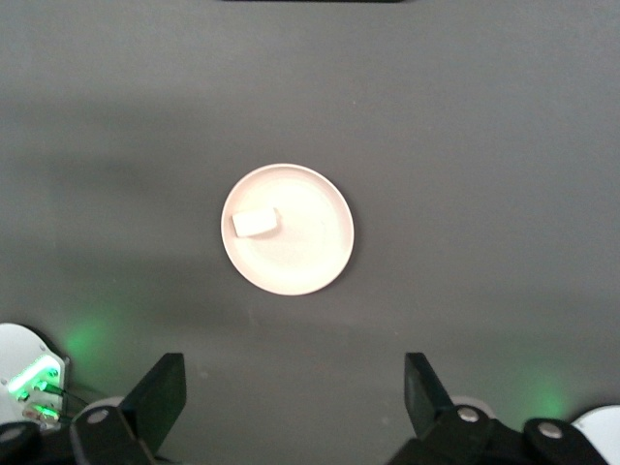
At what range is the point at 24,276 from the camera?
655 mm

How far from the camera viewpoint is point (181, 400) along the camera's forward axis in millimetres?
147

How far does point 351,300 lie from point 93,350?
0.48 metres

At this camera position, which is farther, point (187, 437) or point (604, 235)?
point (187, 437)

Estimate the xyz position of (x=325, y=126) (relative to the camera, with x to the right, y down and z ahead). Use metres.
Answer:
(0.018, -0.152, 0.528)

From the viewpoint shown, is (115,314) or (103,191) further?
(115,314)

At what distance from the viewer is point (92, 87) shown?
55.2cm

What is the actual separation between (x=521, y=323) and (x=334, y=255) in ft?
1.01

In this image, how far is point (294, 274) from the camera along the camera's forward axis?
57.7 cm

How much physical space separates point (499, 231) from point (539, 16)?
10.95 inches

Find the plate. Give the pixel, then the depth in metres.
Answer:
[301,242], 0.564 metres

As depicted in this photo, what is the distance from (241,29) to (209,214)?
0.27 m

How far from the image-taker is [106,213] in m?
0.60

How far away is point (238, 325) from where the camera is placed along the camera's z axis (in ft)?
2.07

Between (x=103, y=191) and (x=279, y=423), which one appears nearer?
(x=103, y=191)

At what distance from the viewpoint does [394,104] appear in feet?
1.68

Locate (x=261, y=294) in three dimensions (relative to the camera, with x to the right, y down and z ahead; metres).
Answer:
(-0.084, 0.099, 0.610)

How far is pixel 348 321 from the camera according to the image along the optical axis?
604 millimetres
